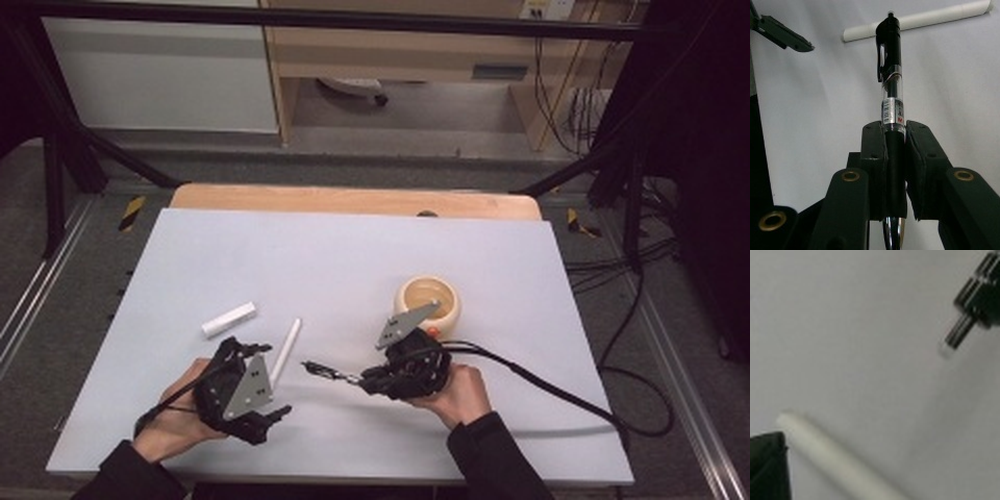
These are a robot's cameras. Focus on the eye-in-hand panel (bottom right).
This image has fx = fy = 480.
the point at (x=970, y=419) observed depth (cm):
17.6
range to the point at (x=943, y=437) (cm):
17.9
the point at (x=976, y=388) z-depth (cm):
18.1
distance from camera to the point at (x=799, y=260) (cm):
28.8
